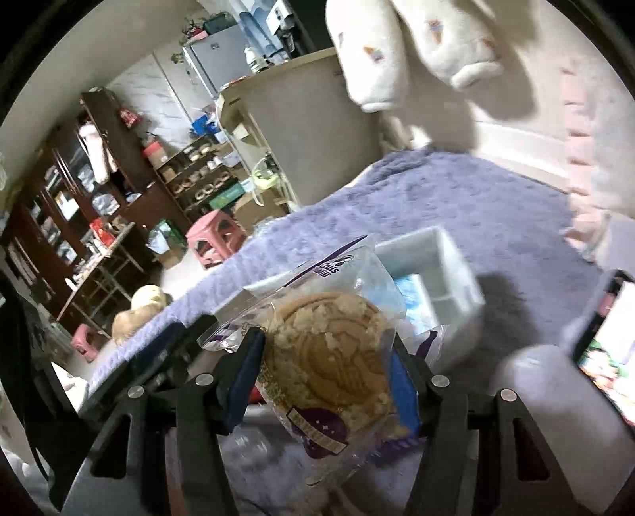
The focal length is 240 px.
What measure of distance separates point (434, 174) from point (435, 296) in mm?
321

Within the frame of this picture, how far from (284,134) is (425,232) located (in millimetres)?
511

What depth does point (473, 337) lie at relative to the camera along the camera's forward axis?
19.7 cm

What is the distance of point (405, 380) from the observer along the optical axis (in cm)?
7.9

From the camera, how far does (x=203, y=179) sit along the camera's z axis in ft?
6.81

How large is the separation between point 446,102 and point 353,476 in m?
0.67

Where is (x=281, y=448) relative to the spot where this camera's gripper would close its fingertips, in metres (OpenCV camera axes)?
(-0.048, 0.164, 0.098)

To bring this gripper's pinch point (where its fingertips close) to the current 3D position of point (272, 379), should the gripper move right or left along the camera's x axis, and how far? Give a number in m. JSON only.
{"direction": "left", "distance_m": 0.024}

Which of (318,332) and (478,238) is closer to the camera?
(318,332)

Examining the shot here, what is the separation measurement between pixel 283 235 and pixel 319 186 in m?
0.23

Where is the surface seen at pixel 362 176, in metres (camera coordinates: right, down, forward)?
(0.099, -0.241, 0.574)

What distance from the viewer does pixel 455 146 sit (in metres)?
0.48

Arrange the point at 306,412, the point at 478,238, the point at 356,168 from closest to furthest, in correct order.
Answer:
the point at 306,412
the point at 478,238
the point at 356,168

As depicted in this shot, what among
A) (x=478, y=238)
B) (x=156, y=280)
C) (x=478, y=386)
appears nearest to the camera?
(x=478, y=386)

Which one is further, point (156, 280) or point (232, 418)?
point (156, 280)

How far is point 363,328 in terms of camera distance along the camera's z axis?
116 millimetres

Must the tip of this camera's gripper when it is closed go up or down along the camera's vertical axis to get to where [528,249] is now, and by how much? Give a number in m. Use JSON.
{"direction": "up", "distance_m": 0.070}

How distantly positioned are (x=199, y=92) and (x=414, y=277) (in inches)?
106.54

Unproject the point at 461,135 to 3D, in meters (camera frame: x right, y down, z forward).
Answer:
(0.323, -0.321, 0.441)

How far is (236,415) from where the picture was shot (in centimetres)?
6.8

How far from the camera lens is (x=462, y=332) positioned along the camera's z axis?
0.17m

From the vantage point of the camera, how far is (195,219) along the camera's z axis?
2220 mm

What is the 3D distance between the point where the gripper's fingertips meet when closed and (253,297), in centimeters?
21.2

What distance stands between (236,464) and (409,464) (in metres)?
0.20

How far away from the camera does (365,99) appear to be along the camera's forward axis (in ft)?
1.31

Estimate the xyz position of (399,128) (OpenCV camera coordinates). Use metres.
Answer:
(0.212, -0.406, 0.577)

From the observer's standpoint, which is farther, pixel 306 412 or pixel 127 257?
pixel 127 257
